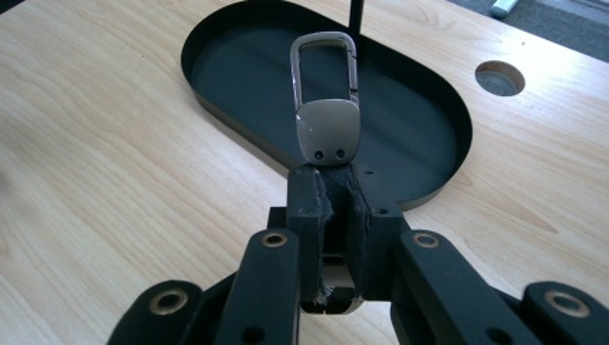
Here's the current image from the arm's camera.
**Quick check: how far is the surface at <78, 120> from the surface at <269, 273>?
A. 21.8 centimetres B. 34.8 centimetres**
B

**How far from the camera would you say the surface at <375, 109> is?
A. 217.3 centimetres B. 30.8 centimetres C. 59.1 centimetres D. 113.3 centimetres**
B

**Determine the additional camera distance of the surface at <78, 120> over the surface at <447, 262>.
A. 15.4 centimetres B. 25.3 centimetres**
B

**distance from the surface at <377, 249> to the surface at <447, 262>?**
1.7 centimetres.

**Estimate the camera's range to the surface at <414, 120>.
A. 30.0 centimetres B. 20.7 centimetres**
A

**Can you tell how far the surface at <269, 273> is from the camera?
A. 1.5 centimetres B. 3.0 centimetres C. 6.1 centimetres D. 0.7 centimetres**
C

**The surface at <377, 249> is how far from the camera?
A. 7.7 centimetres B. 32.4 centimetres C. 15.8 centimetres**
A

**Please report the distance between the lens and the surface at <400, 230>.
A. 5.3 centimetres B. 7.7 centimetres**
B

